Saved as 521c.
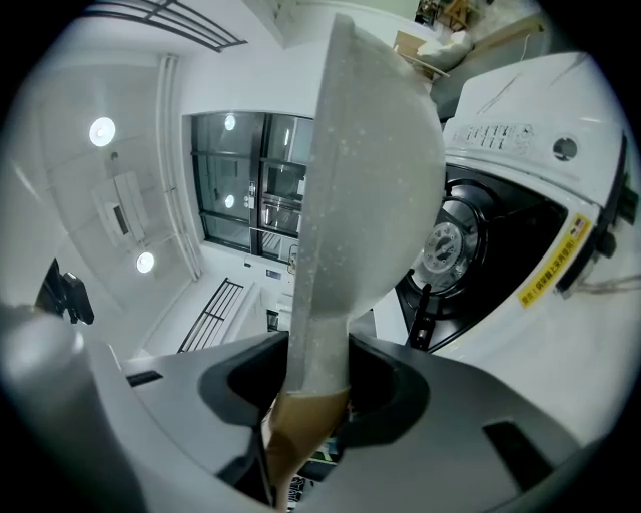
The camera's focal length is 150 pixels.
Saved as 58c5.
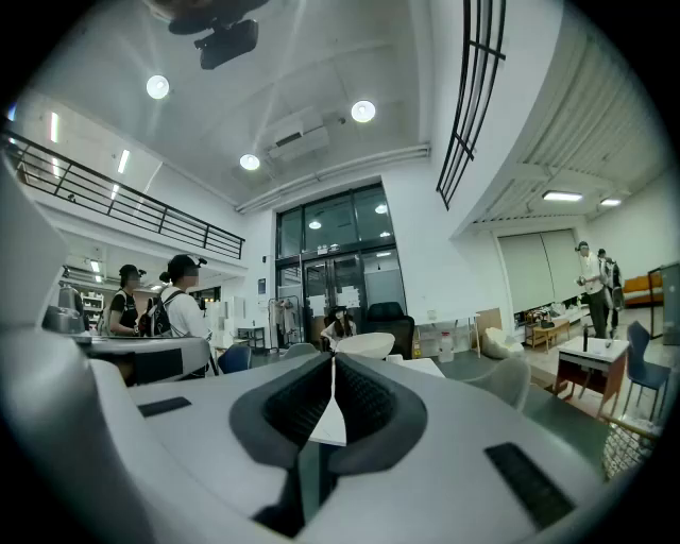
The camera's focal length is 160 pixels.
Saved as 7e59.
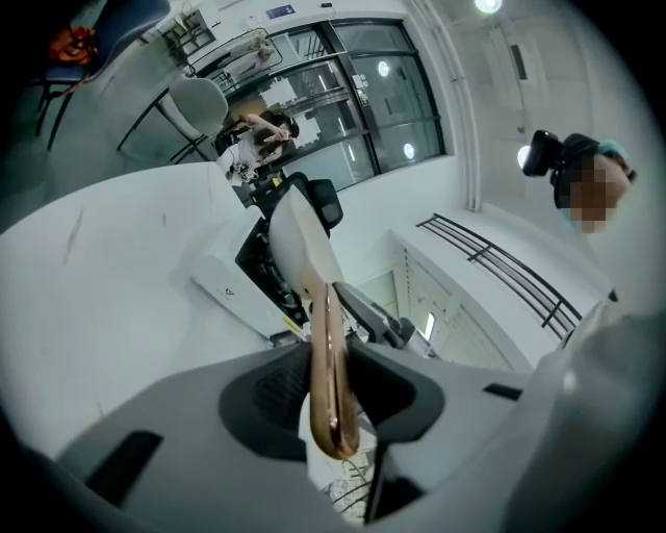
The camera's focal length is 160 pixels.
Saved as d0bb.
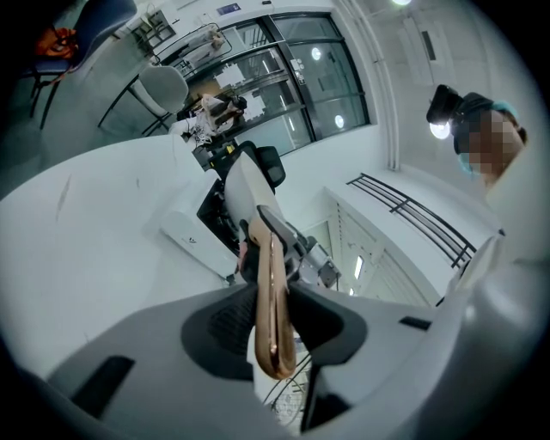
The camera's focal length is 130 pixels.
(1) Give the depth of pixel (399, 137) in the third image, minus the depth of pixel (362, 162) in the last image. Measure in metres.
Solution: -0.49
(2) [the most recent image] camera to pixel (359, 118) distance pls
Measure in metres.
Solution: 2.60
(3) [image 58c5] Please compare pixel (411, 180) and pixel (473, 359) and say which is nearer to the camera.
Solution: pixel (473, 359)
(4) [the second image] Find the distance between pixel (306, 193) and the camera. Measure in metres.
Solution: 4.34
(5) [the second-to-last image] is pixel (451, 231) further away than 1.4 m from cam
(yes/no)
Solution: Yes
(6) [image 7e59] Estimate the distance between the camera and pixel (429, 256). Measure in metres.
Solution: 2.32
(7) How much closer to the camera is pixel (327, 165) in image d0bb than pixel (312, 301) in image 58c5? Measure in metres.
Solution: 1.11
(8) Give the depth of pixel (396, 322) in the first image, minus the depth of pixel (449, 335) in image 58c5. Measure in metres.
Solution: -1.94
